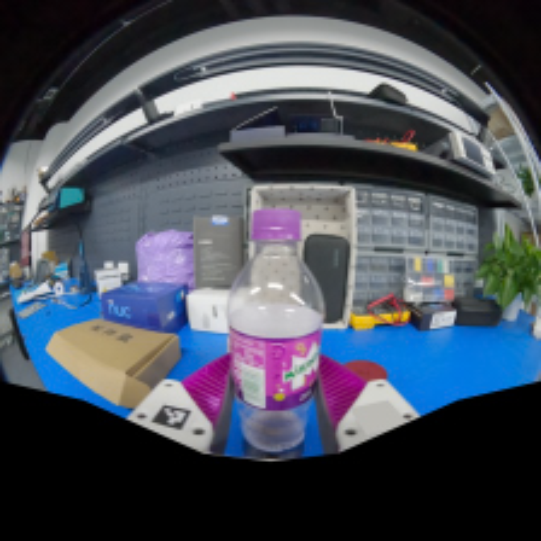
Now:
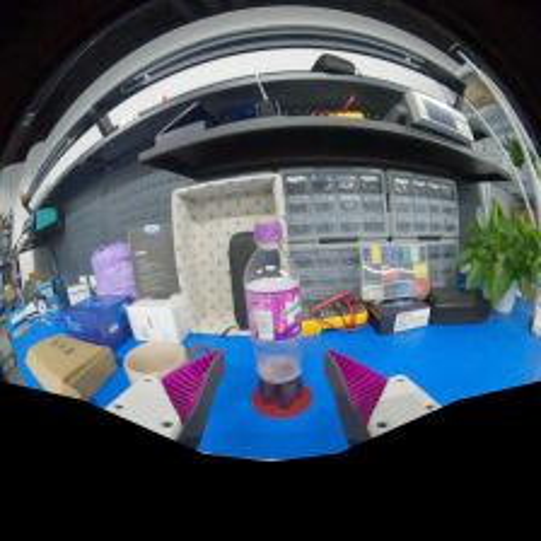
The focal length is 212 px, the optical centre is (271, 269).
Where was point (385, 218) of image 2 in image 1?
[424, 234]
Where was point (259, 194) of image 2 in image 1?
[328, 202]
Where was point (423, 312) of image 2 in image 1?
[451, 314]
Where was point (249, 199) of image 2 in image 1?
[320, 205]
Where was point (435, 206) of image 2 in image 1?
[461, 228]
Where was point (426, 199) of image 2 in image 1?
[455, 221]
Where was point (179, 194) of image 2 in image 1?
[259, 190]
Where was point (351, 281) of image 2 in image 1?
[395, 285]
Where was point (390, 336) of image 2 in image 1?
[426, 332]
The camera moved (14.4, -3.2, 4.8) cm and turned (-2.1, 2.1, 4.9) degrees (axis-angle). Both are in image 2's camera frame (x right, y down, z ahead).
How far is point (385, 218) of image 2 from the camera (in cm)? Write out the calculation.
Same point in image 1: (424, 234)
Lens distortion: too large to triangulate
Estimated depth ~ 47.4 cm
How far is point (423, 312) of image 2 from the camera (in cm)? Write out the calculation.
Same point in image 1: (451, 314)
Lens distortion: too large to triangulate
Estimated depth ~ 37.8 cm
